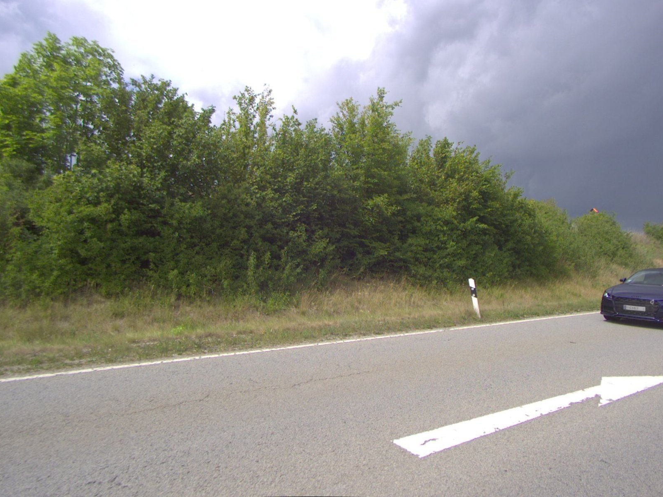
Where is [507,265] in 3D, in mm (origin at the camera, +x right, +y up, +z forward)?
(7898, -746, 18689)

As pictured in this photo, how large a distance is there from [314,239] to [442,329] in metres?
5.13

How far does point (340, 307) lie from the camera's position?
37.5 ft

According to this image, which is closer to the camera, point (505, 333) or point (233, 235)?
point (505, 333)

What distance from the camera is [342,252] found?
14292mm

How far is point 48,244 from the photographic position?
8.67 meters

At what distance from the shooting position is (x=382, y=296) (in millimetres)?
12785

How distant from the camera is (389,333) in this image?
7811 mm

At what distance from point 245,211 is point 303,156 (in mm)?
2582

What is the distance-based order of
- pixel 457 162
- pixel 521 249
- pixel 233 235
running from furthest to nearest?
1. pixel 521 249
2. pixel 457 162
3. pixel 233 235

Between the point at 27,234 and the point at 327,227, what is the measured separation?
8103 millimetres

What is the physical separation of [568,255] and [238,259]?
1910 centimetres

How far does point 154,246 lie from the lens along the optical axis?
993 centimetres

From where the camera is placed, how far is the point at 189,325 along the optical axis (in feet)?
28.2

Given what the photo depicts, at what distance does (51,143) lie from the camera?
32.0ft

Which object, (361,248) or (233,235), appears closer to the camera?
(233,235)

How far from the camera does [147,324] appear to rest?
8.46m

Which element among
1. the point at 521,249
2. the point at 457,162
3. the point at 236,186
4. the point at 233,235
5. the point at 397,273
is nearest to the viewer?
the point at 233,235

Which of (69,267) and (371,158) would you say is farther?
(371,158)

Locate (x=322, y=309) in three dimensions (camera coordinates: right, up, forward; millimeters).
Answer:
(-245, -1567, 10916)

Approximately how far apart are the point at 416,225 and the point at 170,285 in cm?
927

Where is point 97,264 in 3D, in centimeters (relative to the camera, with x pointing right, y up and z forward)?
(-538, -36, 912)

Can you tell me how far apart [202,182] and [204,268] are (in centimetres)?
219
